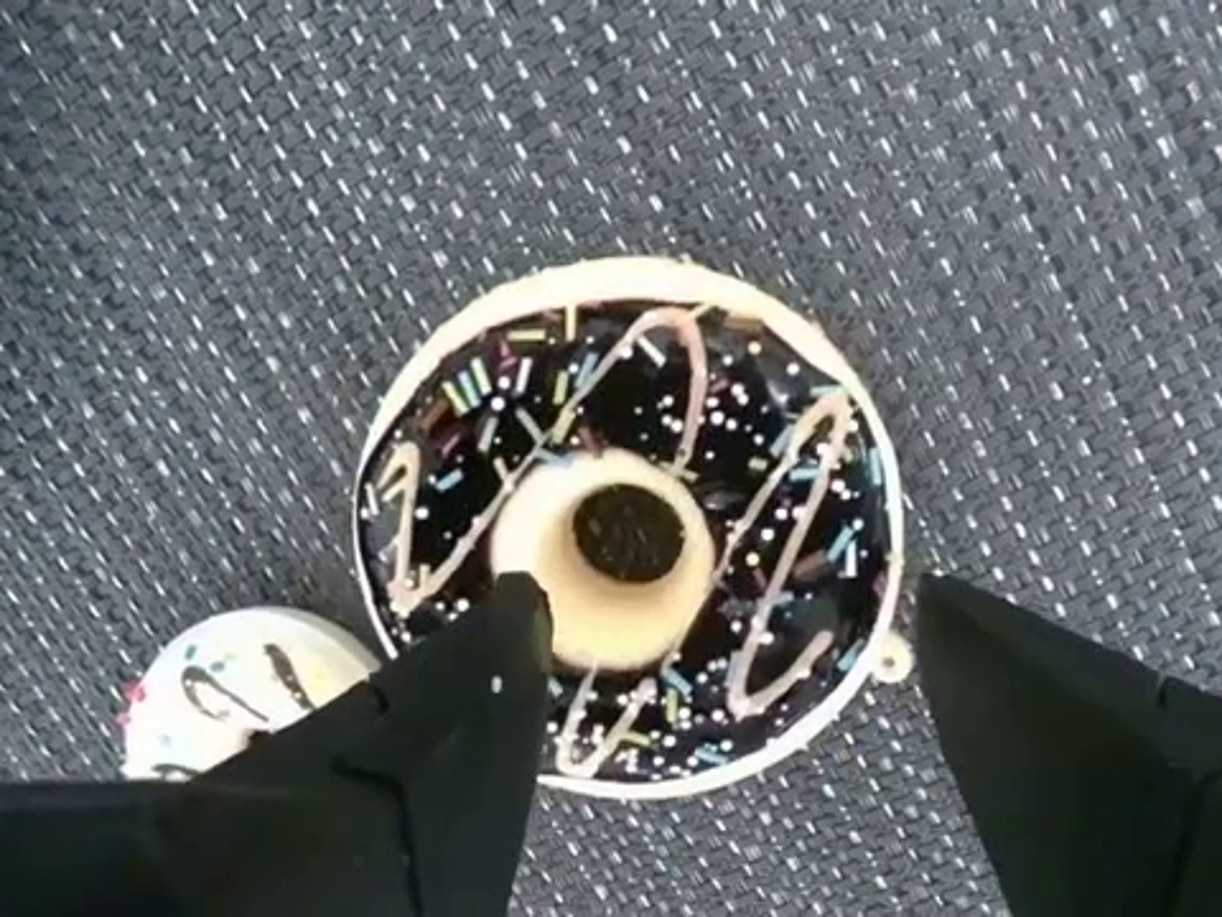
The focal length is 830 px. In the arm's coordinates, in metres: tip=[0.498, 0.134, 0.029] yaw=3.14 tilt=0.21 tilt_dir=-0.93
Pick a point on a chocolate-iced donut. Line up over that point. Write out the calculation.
Chocolate-iced donut: pixel (622, 551)
Spot straight below the gripper: (736, 607)
Offset right in the picture ≈ -0.017 m
Offset up in the picture ≈ 0.005 m
Picture right, in the arm's axes = (cos(yaw), sin(yaw)) = (cos(3.14), sin(3.14)) = (-1.000, 0.002)
Picture up, in the arm's axes = (-sin(yaw), cos(yaw)) = (-0.002, -1.000)
Move = offset right * picture right + offset up * picture up = -0.017 * (-1.000, 0.002) + 0.005 * (-0.002, -1.000) = (0.017, -0.005) m
Target = tip + move = (0.498, 0.134) + (0.017, -0.005) = (0.515, 0.129) m
Distance to move = sqrt(0.017^2 + (-0.005)^2) = 0.018 m
Lined up already (within 0.02 m)? 0.018 < 0.02, so yes
